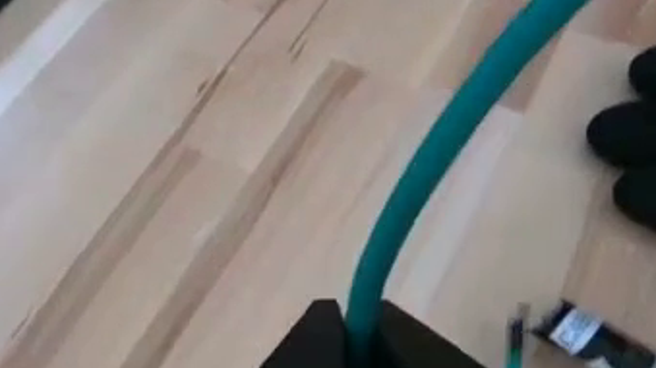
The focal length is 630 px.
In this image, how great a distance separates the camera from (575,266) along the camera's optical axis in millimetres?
226

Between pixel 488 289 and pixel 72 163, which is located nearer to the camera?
pixel 488 289

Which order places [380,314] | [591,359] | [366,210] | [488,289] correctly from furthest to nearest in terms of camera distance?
[366,210], [488,289], [591,359], [380,314]

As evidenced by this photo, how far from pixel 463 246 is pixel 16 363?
6.74 inches

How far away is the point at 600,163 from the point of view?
9.77 inches

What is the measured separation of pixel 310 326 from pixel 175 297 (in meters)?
0.153

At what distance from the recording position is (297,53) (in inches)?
11.60

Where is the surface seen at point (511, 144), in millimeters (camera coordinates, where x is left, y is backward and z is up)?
(-72, -257, 15)

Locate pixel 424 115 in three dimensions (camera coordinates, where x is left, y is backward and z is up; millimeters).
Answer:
(-40, -269, 28)

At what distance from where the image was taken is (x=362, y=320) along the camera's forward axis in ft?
0.307

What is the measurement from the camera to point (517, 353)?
0.686 ft

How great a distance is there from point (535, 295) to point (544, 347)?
1.9 centimetres

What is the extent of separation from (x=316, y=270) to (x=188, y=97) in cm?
10.7

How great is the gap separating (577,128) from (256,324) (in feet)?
0.487

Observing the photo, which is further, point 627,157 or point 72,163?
point 72,163

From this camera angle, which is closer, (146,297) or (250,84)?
(146,297)

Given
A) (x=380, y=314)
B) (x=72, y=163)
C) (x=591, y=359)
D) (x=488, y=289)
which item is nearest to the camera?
(x=380, y=314)

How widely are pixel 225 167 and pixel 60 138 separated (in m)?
0.081

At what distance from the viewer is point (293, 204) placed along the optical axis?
24.9 cm

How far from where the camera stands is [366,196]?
0.248m

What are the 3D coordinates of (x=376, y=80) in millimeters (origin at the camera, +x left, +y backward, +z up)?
(-20, -281, 45)

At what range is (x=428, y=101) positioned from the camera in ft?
0.894

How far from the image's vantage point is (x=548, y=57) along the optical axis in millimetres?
280
